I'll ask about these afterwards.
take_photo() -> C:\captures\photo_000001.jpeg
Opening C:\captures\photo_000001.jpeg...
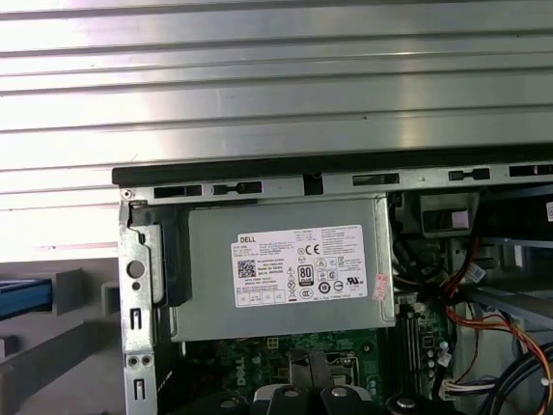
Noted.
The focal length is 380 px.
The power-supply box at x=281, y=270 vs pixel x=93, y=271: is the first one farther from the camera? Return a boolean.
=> False
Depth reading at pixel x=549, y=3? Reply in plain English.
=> Maybe 15.5 inches.
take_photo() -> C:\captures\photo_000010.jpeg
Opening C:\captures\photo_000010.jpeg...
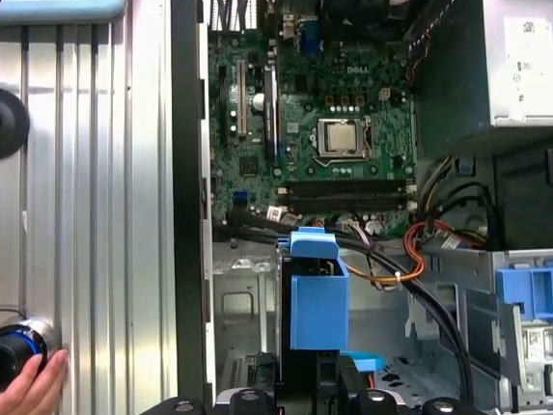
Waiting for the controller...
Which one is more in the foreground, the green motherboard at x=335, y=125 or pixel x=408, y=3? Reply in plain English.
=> Pixel x=408, y=3 sits closer.
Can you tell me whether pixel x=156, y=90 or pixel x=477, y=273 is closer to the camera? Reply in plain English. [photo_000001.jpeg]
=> pixel x=477, y=273
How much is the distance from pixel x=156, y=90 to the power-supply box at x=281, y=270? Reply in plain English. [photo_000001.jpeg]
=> They're about 10.2 inches apart.
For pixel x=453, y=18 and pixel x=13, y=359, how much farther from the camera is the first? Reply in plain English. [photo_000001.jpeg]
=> It's 5.3 inches farther away.
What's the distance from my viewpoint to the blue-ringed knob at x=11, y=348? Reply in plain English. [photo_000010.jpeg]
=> Somewhere near 15.5 inches.
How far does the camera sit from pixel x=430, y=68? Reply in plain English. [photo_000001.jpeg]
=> About 15.4 inches.
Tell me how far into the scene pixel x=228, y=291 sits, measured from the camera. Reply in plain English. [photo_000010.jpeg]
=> The depth is 17.5 inches.
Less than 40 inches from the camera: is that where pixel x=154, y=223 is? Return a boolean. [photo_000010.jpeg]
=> True
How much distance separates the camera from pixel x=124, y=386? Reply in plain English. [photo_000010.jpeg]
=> Maybe 17.2 inches.
